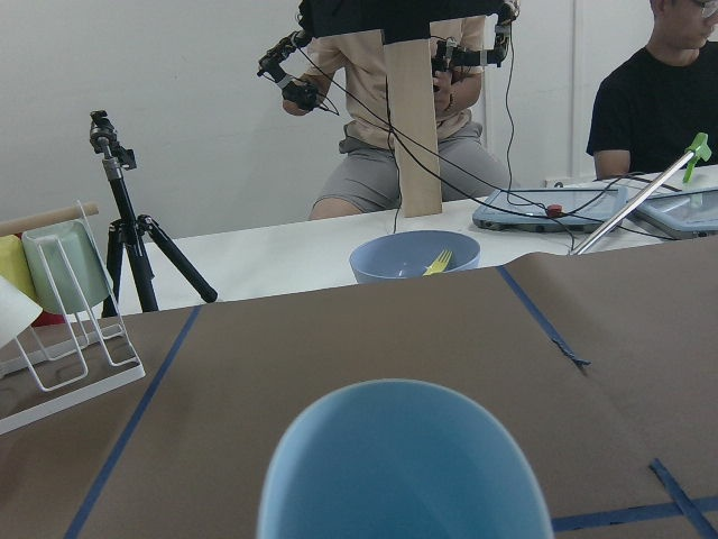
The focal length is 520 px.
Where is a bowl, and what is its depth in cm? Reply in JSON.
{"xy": [402, 255], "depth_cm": 86.2}
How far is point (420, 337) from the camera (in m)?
0.542
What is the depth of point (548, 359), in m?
0.477
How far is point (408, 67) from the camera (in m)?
1.150
